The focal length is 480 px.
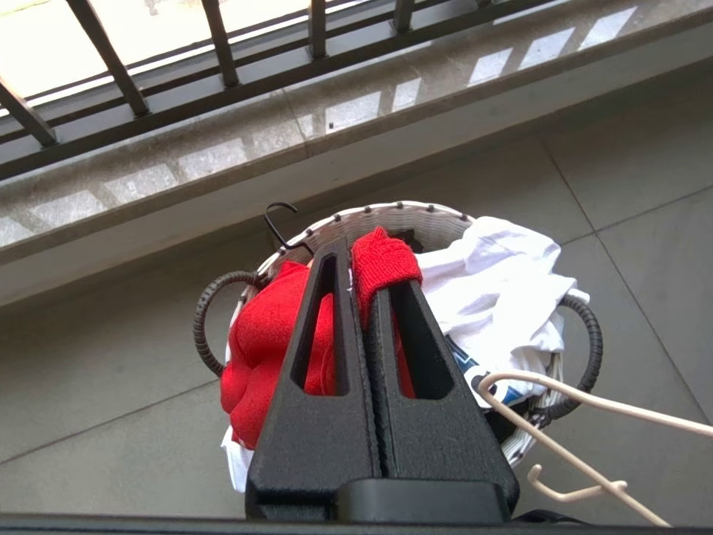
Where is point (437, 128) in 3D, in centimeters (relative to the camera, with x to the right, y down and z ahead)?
(13.9, -24.1, 85.5)

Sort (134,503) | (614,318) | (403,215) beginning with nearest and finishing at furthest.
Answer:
(403,215) → (134,503) → (614,318)

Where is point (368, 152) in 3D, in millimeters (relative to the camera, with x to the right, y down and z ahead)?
(17, -196, 831)

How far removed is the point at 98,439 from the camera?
0.82 m

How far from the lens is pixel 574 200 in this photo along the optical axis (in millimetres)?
1018

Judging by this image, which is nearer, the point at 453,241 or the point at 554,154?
the point at 453,241

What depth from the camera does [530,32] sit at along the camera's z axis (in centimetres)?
78.8

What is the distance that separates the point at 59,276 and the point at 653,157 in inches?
46.88

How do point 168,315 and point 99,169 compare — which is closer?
point 99,169

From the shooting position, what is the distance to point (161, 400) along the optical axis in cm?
84.9

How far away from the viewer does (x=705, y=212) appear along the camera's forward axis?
1.03 metres

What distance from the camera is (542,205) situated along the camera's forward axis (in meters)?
1.01

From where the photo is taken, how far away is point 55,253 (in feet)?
2.35

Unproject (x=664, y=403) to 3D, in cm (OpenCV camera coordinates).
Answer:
(55.0, 24.6, 90.7)

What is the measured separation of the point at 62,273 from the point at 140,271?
144 millimetres

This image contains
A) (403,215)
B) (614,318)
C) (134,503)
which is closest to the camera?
(403,215)

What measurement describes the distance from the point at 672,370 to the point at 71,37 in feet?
3.62

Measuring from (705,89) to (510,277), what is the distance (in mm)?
891

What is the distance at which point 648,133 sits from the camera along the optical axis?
1.07 m

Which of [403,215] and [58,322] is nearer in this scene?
[403,215]

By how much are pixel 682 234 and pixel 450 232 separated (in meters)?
0.65

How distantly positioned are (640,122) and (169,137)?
96.8cm

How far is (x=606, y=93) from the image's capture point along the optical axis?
1009 millimetres
